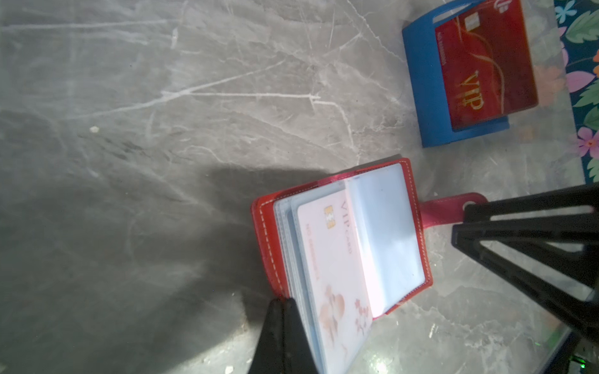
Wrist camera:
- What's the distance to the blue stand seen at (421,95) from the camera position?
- By my estimate, the blue stand seen at (421,95) is 202 millimetres from the camera.
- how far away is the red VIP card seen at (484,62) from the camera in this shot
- In camera coordinates, the red VIP card seen at (484,62) has a depth of 185 millimetres.
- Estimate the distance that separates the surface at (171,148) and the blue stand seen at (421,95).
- From the surface at (171,148) to the blue stand seen at (421,95) it is 209 millimetres.
